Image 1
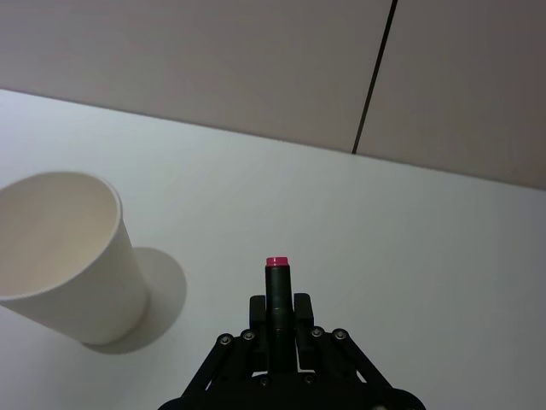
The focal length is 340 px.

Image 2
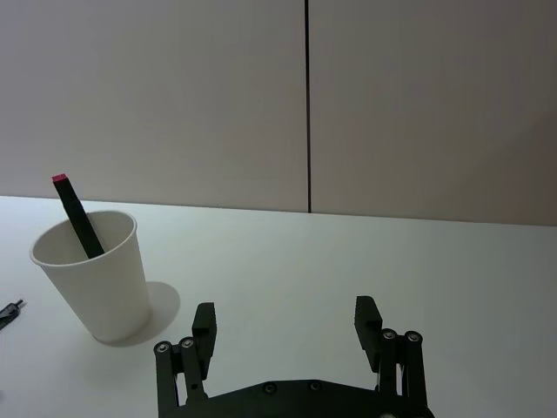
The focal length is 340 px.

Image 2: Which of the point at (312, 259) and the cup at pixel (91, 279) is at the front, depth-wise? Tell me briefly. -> The cup at pixel (91, 279) sits closer.
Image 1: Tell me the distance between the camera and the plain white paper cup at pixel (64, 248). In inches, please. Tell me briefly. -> Close to 9.7 inches.
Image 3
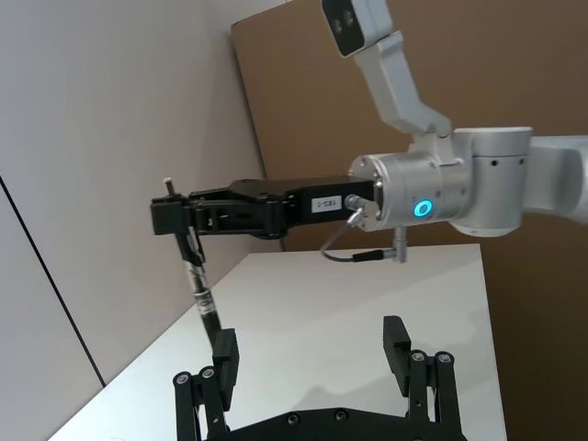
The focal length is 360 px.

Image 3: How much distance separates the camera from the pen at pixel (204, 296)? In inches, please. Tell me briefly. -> About 9.4 inches from the camera.
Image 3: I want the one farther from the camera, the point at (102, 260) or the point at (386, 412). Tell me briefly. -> The point at (102, 260).
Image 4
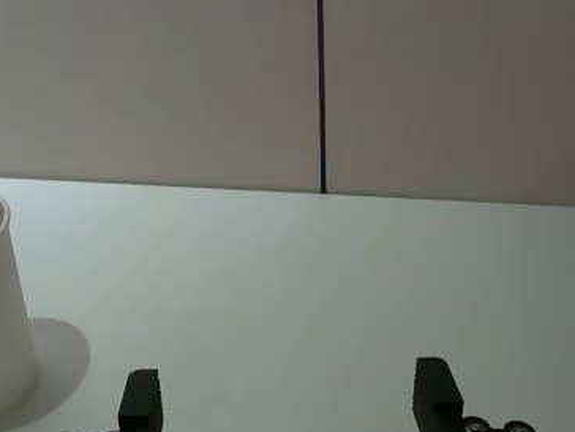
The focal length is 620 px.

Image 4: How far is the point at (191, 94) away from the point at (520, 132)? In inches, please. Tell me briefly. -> Somewhere around 10.2 inches.
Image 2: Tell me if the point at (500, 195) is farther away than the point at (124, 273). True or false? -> True.
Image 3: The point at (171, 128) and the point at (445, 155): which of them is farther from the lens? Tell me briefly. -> Farther: the point at (171, 128)
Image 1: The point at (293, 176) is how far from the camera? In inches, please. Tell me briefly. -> The depth is 14.8 inches.
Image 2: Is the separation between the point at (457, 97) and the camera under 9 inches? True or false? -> False.
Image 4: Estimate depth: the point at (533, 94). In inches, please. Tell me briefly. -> About 17.9 inches from the camera.
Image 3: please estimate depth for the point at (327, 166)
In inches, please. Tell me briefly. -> Approximately 32.9 inches.
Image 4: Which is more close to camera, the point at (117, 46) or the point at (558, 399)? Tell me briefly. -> The point at (558, 399) is the nearer one.
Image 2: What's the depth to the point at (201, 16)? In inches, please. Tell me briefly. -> Looks like 16.3 inches.
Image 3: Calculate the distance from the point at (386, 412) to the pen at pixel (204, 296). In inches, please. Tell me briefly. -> It comes to 10.0 inches.
